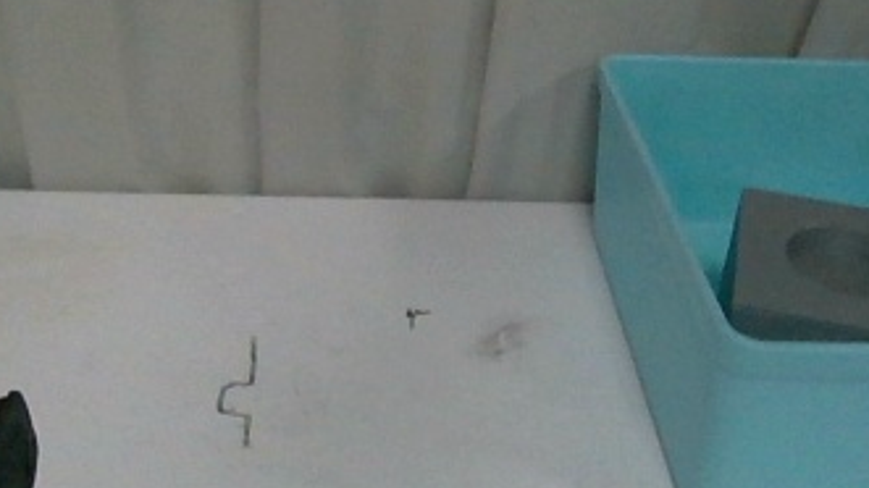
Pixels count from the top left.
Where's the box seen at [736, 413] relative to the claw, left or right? Right
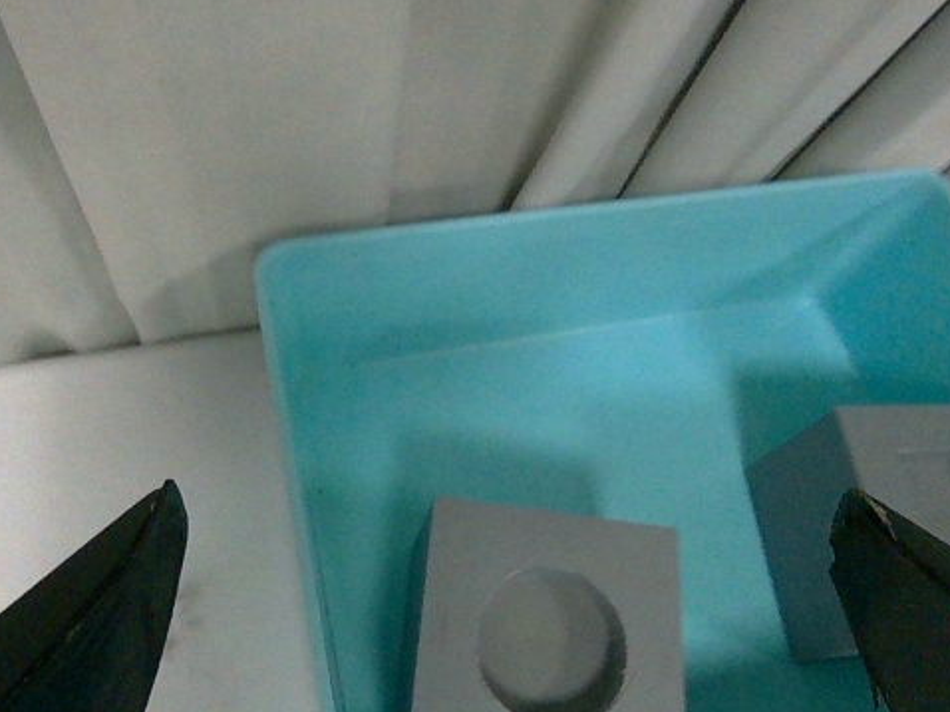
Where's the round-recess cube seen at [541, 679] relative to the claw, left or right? Right
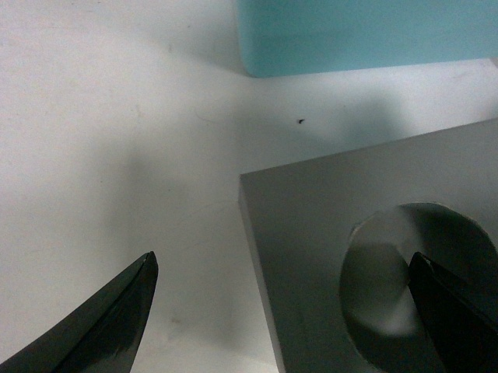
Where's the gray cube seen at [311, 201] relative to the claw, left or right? Right
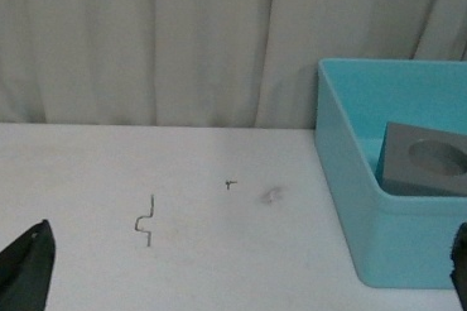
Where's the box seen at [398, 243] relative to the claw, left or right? Right
